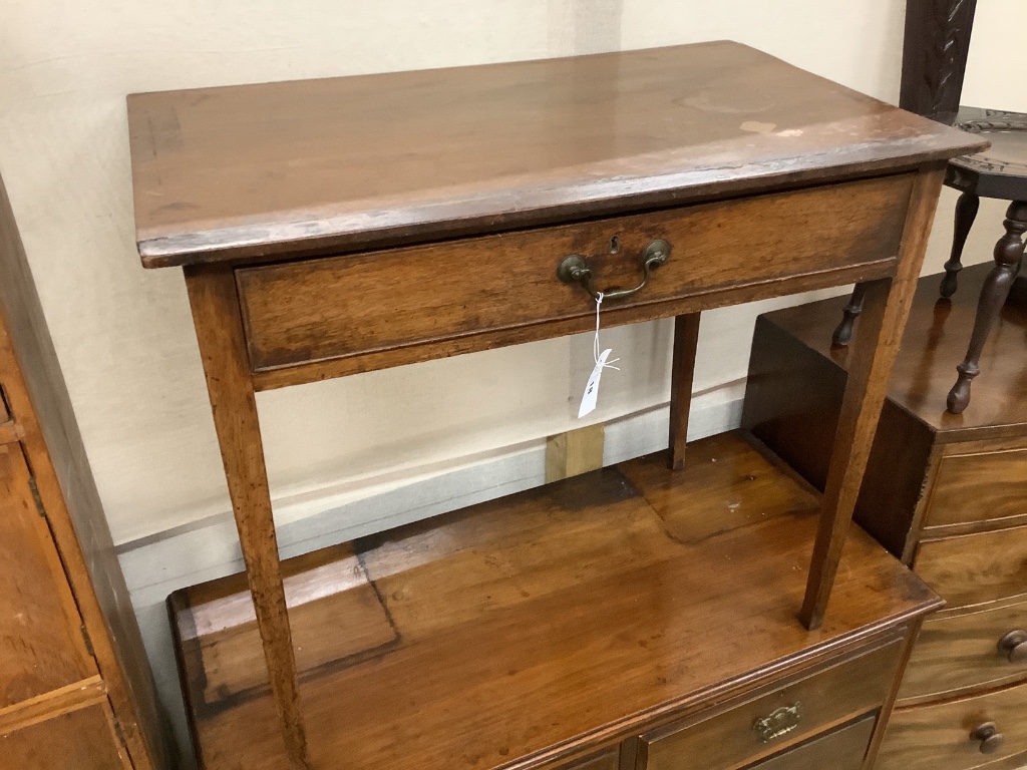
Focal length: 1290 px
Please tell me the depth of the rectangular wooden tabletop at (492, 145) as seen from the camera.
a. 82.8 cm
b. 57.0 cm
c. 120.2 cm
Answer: c.
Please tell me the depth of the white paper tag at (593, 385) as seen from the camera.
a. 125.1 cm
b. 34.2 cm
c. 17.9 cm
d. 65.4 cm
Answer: a.
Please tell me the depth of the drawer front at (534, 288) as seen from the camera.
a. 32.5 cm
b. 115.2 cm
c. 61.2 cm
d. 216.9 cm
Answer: b.
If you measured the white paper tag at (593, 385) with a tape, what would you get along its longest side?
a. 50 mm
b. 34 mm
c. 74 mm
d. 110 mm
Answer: c.
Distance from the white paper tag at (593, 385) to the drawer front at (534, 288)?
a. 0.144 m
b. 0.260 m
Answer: a.
